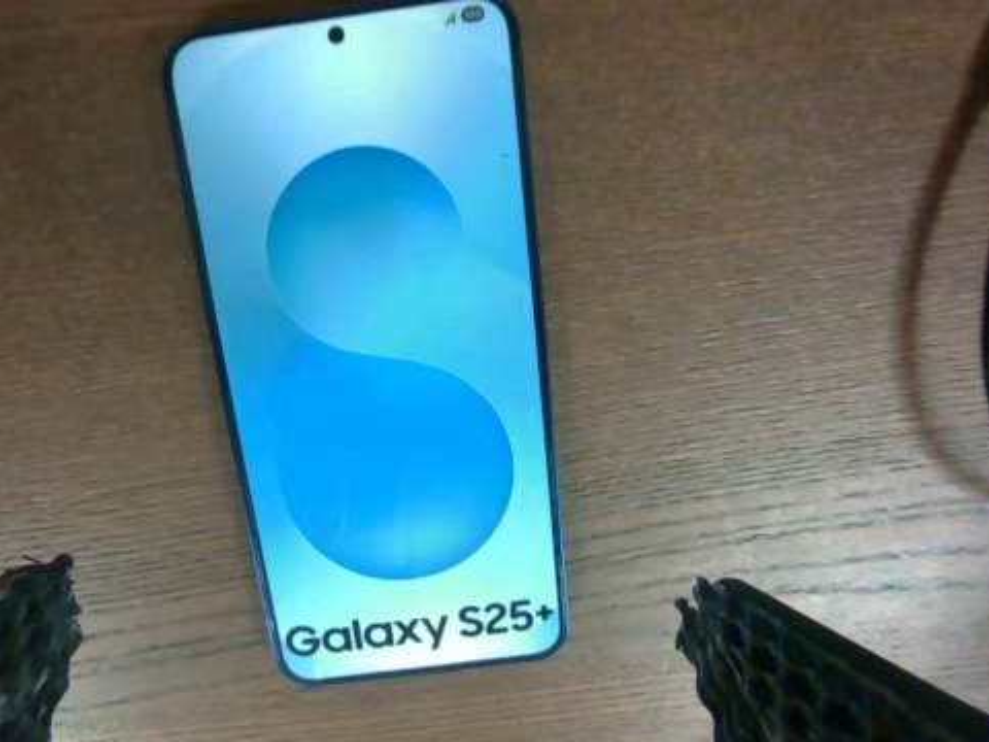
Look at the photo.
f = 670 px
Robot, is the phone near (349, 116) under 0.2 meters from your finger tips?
yes
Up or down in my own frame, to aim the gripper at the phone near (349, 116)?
up
